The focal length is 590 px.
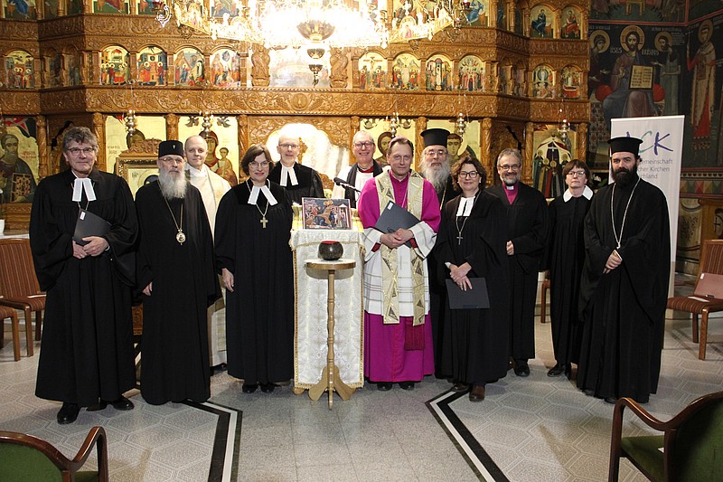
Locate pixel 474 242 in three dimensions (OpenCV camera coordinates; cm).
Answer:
(100, 2, 531)

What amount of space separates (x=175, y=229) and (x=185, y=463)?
1.95 m

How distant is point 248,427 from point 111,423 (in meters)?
1.09

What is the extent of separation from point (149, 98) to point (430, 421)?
7.89m

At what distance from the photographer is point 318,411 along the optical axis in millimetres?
4926

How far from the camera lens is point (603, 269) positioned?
5.18 metres

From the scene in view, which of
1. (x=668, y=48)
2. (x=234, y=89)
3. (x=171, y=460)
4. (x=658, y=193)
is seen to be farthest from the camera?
(x=668, y=48)

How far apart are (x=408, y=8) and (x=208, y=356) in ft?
15.4

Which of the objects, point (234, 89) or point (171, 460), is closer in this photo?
point (171, 460)

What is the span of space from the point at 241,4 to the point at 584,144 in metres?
7.23

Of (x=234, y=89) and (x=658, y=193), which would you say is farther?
(x=234, y=89)

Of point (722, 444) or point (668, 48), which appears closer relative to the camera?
point (722, 444)

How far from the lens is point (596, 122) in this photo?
515 inches

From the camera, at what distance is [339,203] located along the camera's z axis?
5.21 m

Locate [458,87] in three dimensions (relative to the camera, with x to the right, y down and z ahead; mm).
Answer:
(1770, -2798, 10836)

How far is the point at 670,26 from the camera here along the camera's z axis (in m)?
12.9

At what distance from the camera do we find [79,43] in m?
10.1

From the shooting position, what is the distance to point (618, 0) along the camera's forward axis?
1297 cm

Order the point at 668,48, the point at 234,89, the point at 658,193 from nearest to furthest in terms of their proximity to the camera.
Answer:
the point at 658,193 → the point at 234,89 → the point at 668,48

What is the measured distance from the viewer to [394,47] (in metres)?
10.7

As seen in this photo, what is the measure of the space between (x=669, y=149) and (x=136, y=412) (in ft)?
23.7

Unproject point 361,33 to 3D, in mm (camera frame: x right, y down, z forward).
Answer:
(6, -2596, 7430)

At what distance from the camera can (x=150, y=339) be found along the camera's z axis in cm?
499
